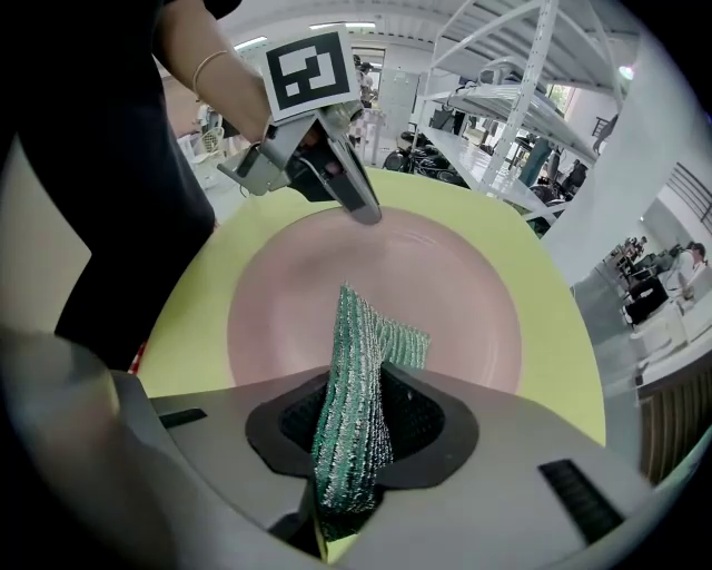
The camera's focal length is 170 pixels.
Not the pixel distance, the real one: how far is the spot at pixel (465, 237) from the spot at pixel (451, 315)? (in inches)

6.3

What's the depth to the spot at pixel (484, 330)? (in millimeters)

137

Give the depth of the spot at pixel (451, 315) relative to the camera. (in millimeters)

153

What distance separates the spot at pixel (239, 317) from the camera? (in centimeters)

13.0

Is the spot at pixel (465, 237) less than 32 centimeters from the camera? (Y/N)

Y

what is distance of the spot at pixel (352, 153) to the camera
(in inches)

6.3

